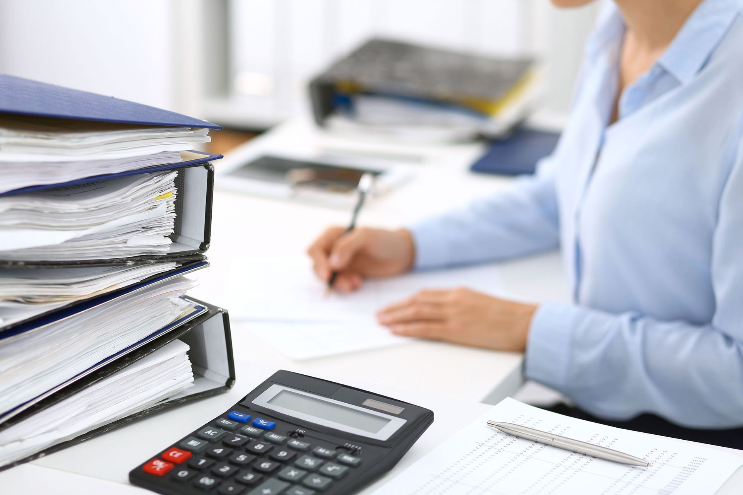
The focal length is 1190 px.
Q: From this vantage point, how far off is the white document sheet at 334,312 in inches?
A: About 46.8 inches.
Q: How much jaw opening does the silver pen at 567,443 require in inches?
A: About 0.3 inches.
Q: How long do you think the silver pen at 567,443 is in inches?
A: About 5.1 inches.
